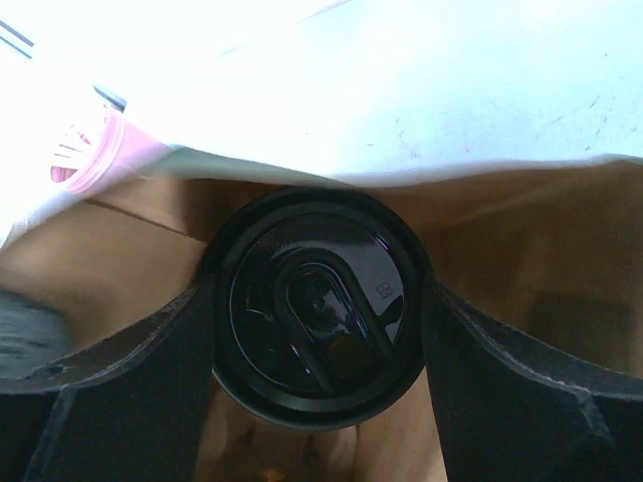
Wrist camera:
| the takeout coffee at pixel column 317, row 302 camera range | 143 millimetres |
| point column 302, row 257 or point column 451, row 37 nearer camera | point column 302, row 257 |
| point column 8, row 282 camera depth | 94 millimetres |
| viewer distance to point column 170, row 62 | 746 millimetres |
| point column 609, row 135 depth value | 327 millimetres |
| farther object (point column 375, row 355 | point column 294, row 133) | point column 294, row 133 |
